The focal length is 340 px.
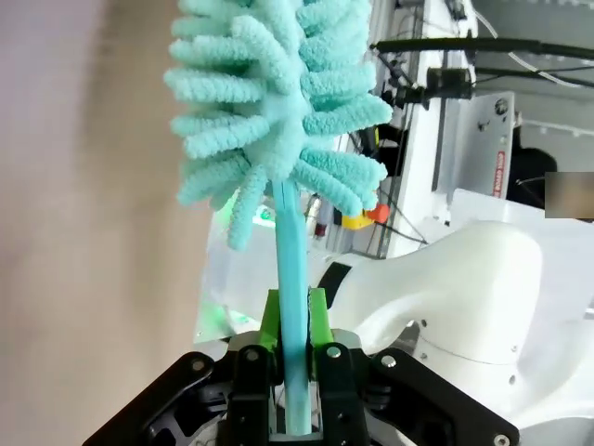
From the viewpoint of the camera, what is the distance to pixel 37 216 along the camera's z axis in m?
0.165

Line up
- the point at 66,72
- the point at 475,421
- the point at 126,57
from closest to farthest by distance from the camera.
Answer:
the point at 475,421 → the point at 66,72 → the point at 126,57

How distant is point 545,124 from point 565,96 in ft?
0.997

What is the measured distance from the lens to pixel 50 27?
0.140 m

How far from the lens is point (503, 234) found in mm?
262

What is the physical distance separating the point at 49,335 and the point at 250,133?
0.203 meters

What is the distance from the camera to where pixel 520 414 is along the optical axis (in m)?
0.236

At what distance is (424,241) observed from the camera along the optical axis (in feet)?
2.439

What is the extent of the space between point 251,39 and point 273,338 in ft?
0.327

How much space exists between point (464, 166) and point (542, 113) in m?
1.773

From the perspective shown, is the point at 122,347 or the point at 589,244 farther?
the point at 589,244

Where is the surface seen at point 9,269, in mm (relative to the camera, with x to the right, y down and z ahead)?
(-180, 26, 153)

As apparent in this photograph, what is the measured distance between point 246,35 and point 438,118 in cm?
83.1

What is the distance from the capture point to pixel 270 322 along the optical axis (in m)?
0.124

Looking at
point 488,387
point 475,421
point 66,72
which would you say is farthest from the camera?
point 488,387

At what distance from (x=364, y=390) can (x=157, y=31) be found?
9.96 inches

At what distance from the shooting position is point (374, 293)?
12.65 inches

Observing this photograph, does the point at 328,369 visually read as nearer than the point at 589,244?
Yes

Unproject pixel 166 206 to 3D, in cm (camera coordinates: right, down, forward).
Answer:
(-10.1, -1.6, 24.3)

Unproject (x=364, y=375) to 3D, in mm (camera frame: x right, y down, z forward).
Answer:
(21, 49, 102)

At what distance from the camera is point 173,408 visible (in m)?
0.084

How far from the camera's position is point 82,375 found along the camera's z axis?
0.201 m

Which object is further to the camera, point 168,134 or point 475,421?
point 168,134
